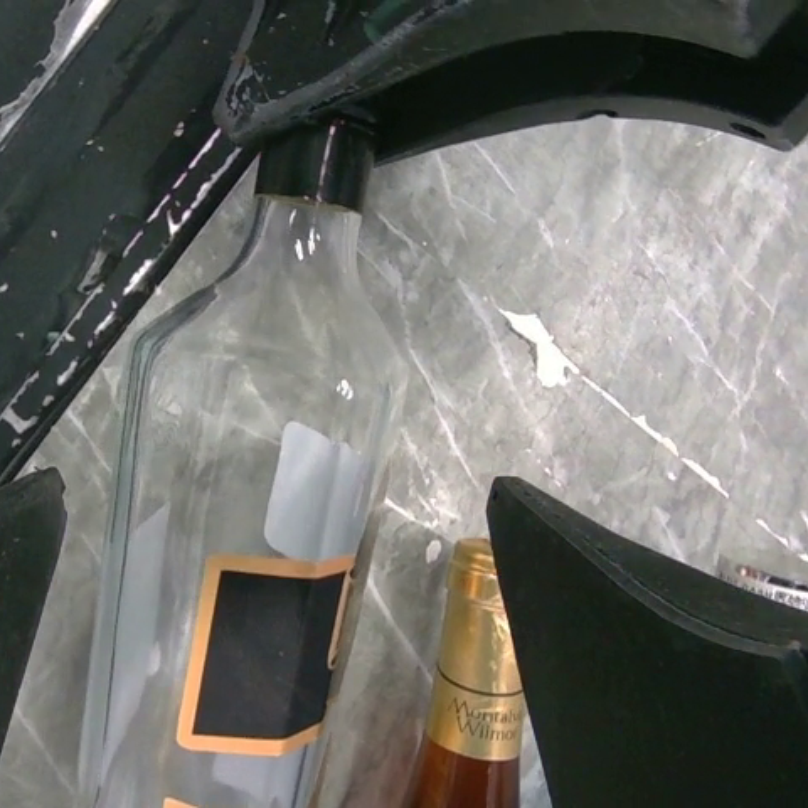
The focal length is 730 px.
For the fingers to line up with the amber wine bottle @ (467, 765), the hand should shift 5.6 cm to the right.
The distance from the camera to the amber wine bottle @ (467, 765) comes out to 21.9 cm.
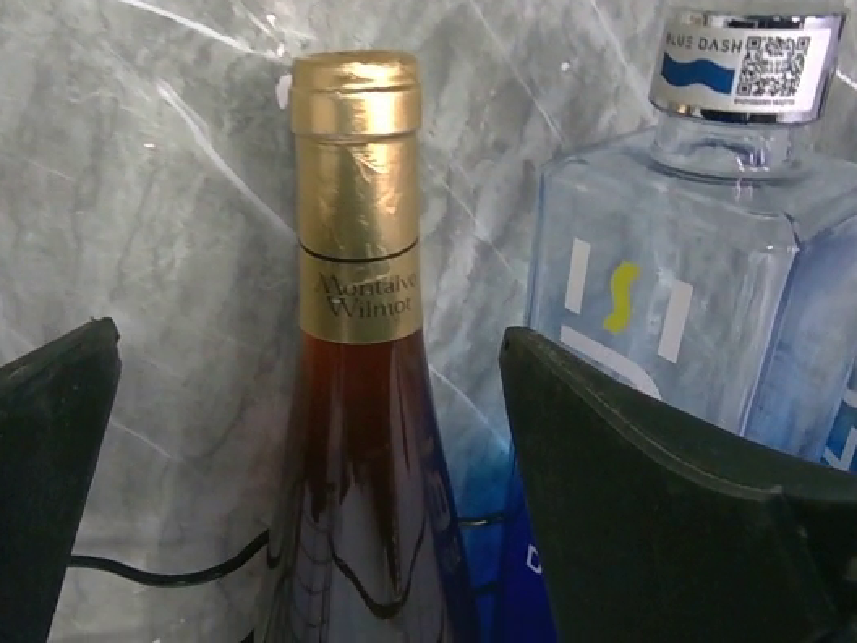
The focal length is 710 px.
For the fingers to line up with the silver cap @ (750, 51), the hand should shift 8.6 cm to the right.
The distance from the camera to the blue bottle @ (716, 234) comes out to 13.9 cm.
